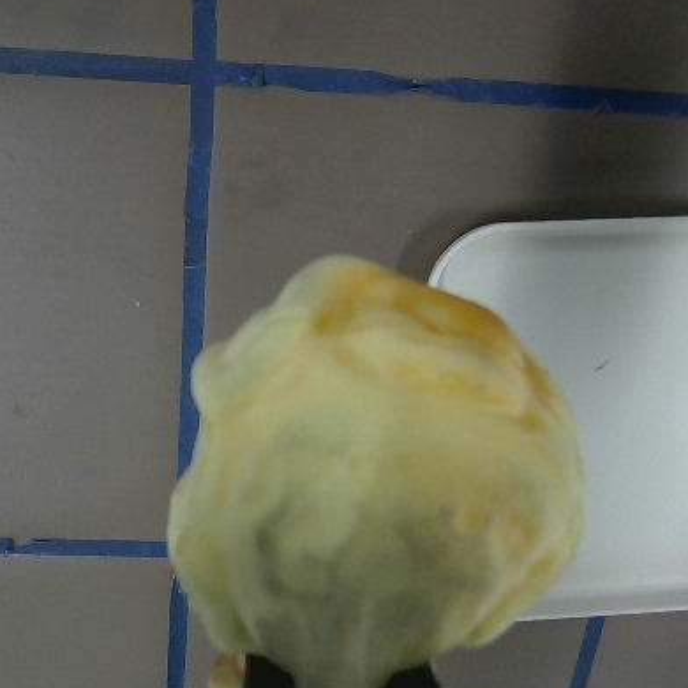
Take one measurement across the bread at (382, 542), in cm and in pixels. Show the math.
Real size ≈ 6.8 cm
Opposite edges: (198, 409), (504, 631)
Size in pixels = √((504 − 198)² + (631 − 409)²) = 378 px
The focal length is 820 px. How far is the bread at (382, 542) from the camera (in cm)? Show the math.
Depth = focal length × real size / size in pixels = 820 × 6.8 / 378 = 14.8 cm
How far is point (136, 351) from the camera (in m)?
0.390
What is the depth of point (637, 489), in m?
0.435
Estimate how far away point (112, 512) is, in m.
0.422
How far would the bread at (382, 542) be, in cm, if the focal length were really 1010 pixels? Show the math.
Depth = focal length × real size / size in pixels = 1010 × 6.8 / 378 = 18.2 cm
